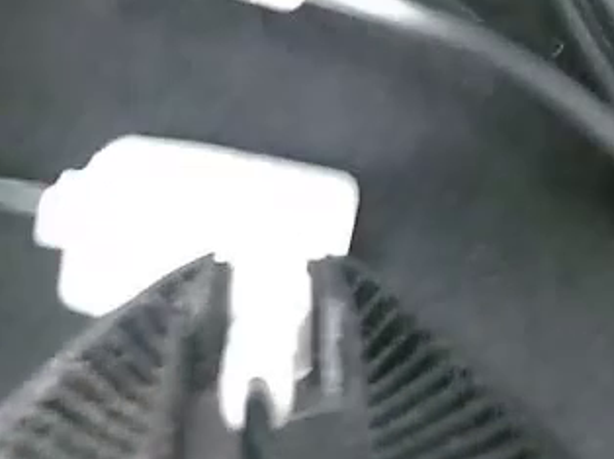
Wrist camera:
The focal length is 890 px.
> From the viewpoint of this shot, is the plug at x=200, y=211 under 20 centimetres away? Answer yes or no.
Yes
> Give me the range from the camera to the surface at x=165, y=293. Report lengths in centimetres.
Approximately 12.2 centimetres
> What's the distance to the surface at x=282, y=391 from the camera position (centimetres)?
Approximately 11.6 centimetres
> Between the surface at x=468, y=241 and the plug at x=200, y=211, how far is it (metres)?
Approximately 0.056 metres
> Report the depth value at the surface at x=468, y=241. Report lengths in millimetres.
Approximately 179 millimetres
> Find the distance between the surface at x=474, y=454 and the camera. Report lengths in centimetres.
Approximately 9.2 centimetres
